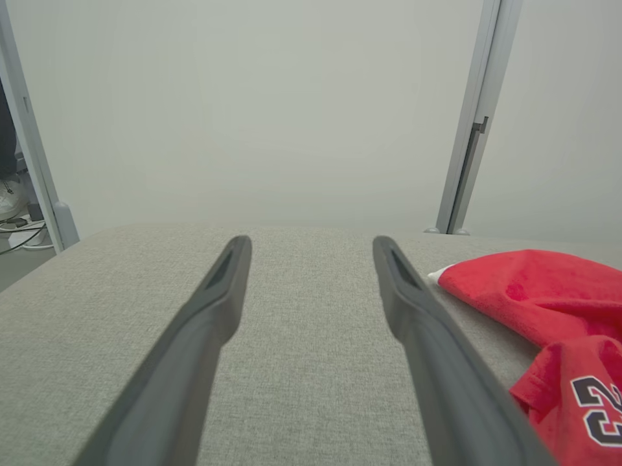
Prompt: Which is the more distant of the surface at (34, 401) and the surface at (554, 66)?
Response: surface at (554, 66)

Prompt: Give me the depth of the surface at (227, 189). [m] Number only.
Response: 0.758

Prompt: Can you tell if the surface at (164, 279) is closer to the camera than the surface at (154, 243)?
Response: Yes.

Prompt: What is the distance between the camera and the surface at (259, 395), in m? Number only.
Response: 0.221

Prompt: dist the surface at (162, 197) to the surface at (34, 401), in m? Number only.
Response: 0.629

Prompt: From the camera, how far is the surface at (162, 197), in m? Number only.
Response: 0.785

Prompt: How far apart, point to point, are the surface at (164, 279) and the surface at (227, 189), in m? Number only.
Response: 0.447

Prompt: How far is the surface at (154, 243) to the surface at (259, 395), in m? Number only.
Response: 0.280

